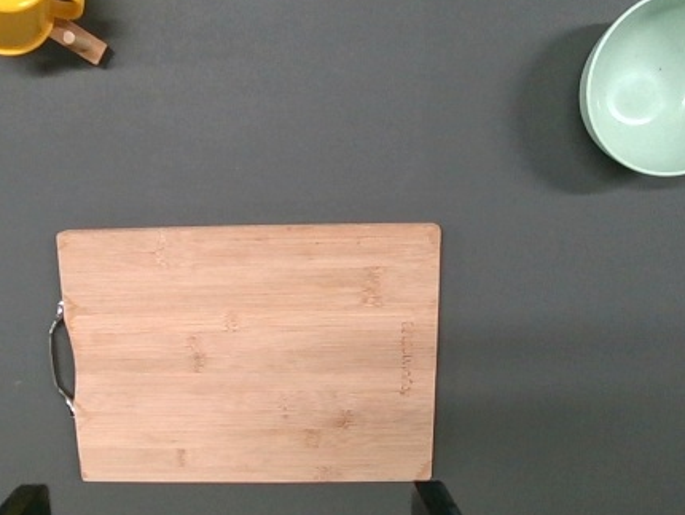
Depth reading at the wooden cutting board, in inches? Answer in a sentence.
From the lens, the wooden cutting board is about 21.8 in away.
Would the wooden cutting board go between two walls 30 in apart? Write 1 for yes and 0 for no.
1
